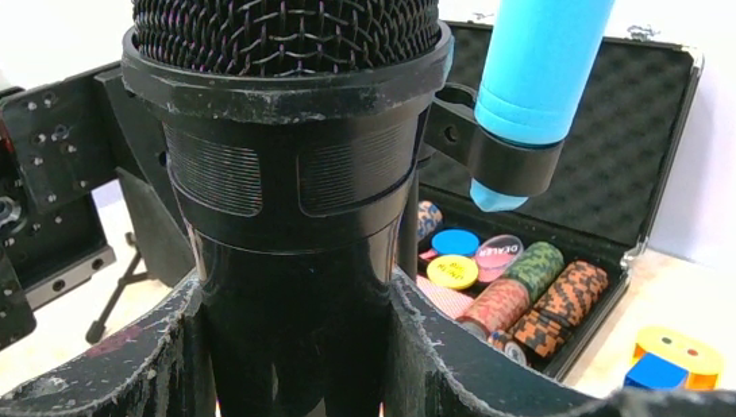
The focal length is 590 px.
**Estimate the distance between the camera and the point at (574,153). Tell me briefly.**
Roughly 24.9 inches.

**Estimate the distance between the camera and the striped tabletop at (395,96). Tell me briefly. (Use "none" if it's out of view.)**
none

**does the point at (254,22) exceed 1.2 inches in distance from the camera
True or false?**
true

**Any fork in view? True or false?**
false

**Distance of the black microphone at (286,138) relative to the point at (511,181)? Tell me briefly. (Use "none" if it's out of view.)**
5.3 inches or so.

